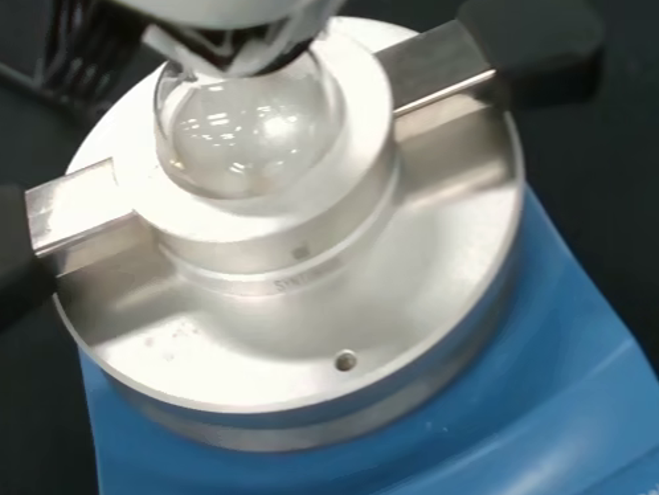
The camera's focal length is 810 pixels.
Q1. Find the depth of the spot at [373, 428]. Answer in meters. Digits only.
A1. 0.220

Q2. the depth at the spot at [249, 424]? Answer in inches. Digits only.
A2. 8.3

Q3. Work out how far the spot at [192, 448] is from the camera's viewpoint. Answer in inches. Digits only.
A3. 9.2

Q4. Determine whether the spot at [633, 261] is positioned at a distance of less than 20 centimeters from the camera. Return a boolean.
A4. False

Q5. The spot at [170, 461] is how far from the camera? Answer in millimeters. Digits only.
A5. 234

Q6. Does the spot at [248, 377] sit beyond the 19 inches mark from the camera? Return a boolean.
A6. False

